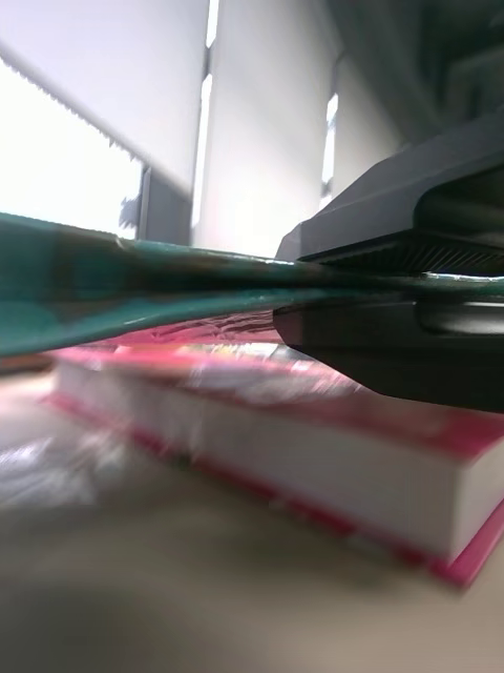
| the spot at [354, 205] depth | 6.6 cm |
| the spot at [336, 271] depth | 7.1 cm |
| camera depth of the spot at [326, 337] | 7.3 cm |
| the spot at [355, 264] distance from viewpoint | 6.8 cm |
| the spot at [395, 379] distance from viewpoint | 6.4 cm |
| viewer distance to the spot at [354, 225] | 6.5 cm |
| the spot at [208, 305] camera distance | 6.5 cm |
